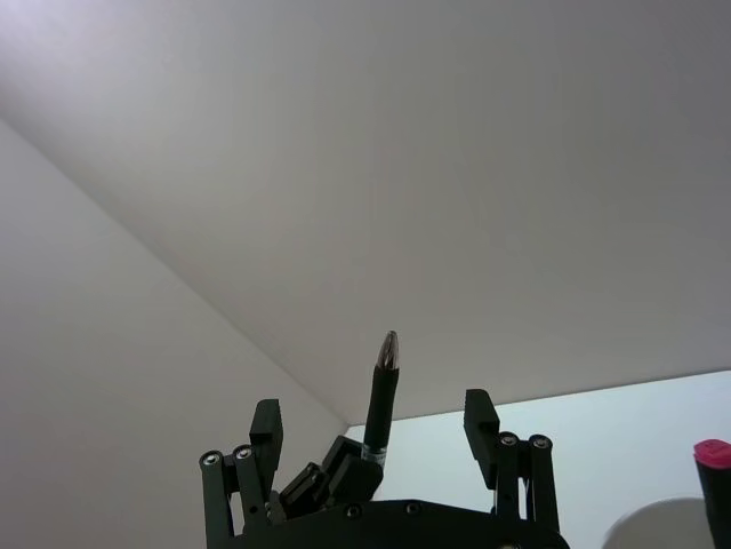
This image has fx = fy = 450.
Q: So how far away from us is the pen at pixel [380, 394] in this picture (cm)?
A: Looks like 20.8 cm.
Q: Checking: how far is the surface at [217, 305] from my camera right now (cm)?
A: The camera is 84.7 cm from the surface at [217, 305].
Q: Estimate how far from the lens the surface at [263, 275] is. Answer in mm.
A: Approximately 676 mm.
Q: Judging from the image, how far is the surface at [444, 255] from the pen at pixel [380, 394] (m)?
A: Roughly 0.263 m.
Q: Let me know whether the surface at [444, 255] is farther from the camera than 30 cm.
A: yep
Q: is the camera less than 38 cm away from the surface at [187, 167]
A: nope
